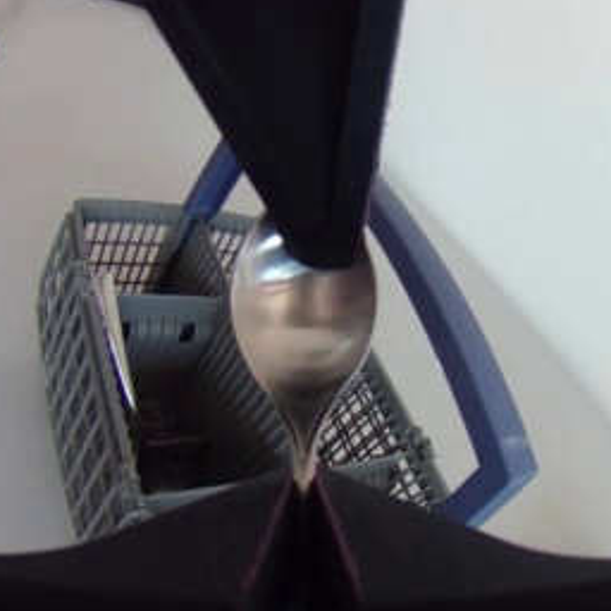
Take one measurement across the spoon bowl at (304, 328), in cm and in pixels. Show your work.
Real size ≈ 2.5 cm
Opposite edges: (235, 331), (358, 369)
Size in pixels = √((358 − 235)² + (369 − 331)²) = 129 px
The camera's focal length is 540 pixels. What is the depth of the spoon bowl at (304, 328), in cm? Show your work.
Depth = focal length × real size ÷ size in pixels = 540 × 2.5 ÷ 129 = 10.5 cm
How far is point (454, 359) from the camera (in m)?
0.151
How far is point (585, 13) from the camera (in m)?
0.591
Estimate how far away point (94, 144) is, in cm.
50.3
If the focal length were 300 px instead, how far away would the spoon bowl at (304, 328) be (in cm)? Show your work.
Depth = focal length × real size ÷ size in pixels = 300 × 2.5 ÷ 129 = 5.8 cm
